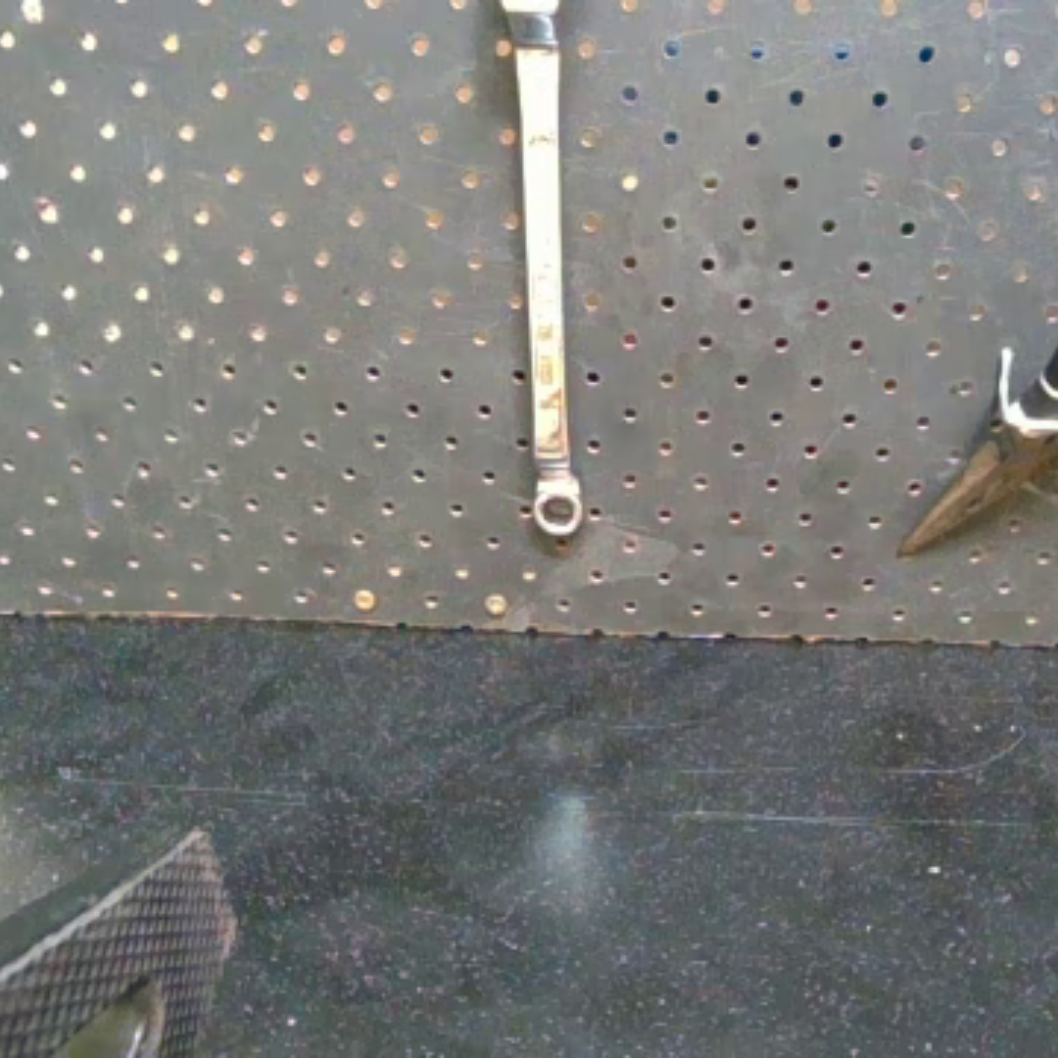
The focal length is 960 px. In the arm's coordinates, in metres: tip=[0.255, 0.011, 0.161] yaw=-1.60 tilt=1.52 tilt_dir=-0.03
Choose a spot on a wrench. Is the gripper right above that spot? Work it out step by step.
Wrench: at (536, 265)
Where the gripper would land: below the picture
Gap right in the picture ≈ -0.058 m
Gap up in the picture ≈ 0.246 m
Picture right, in the arm's axes = (cos(yaw), sin(yaw)) = (cos(-1.60), sin(-1.60)) = (-0.029, -1.000)
Picture up, in the arm's axes = (-sin(yaw), cos(yaw)) = (1.000, -0.029)
Move = gap right · picture right + gap up · picture up = -0.058 · (-0.029, -1.000) + 0.246 · (1.000, -0.029) = (0.248, 0.051) m
New position = tip + move = (0.255, 0.011) + (0.248, 0.051) = (0.503, 0.062) m
Distance to move = √(0.248² + 0.051²) = 0.253 m
Lined up (within 0.02 m)? 0.253 ≥ 0.02, so no
